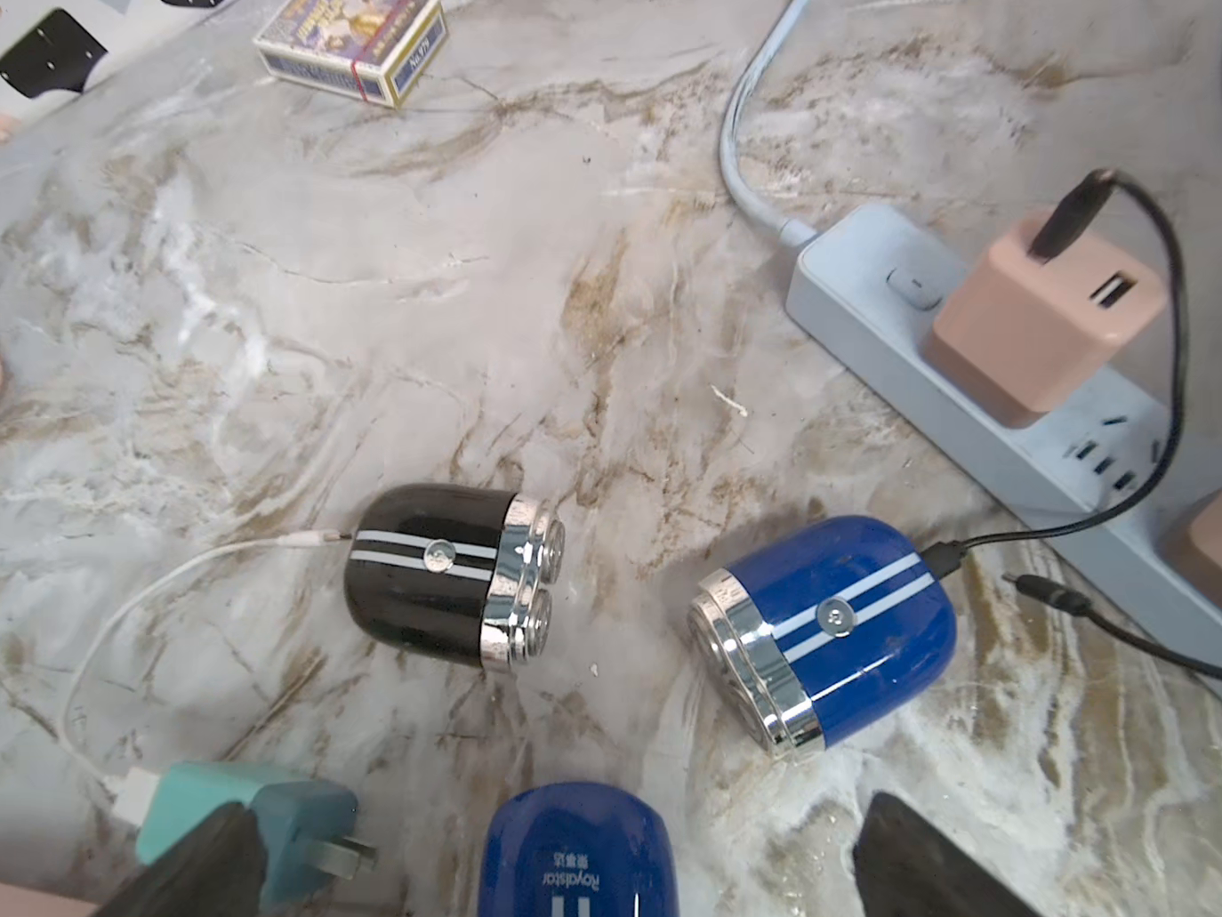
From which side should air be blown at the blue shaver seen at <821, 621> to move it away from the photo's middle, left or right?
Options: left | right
left
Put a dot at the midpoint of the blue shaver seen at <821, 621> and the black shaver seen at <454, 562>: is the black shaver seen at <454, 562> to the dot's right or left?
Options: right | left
left
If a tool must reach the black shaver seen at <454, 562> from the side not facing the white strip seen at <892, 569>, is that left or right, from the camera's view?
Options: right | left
left
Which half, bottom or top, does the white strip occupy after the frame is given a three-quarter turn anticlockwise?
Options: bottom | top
bottom
